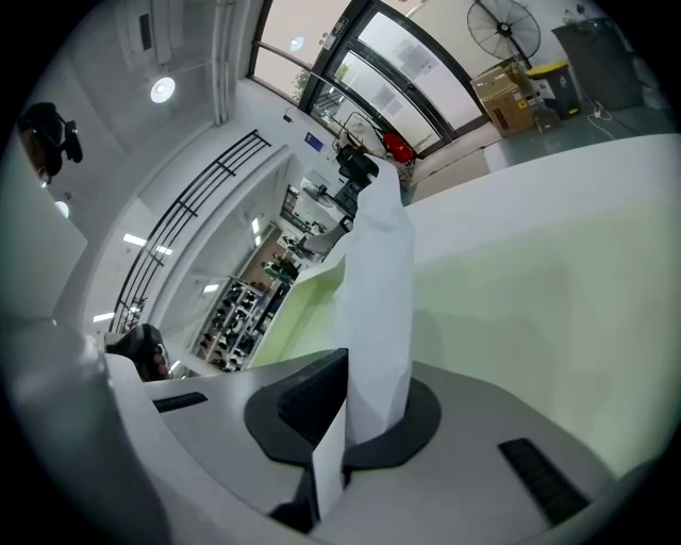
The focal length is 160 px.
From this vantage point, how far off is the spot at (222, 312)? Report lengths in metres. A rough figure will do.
Roughly 2.78 m.
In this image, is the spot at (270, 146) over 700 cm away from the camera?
Nope.
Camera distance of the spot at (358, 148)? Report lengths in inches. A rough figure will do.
It's 75 in away.
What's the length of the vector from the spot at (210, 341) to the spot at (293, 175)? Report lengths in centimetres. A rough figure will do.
The distance is about 480 cm.
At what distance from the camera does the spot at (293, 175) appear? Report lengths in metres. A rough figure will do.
That's 4.23 m.
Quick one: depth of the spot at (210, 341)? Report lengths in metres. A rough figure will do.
Somewhere near 2.63 m.
